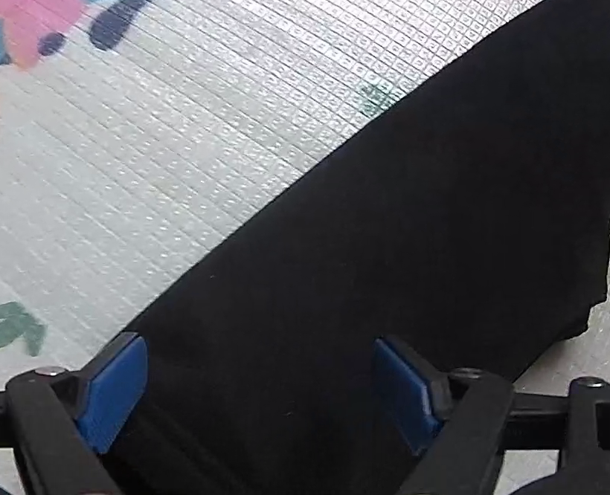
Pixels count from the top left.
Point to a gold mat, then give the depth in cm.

no gold mat visible

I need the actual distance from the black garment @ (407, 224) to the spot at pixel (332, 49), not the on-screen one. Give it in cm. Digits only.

9.8

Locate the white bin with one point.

not in view

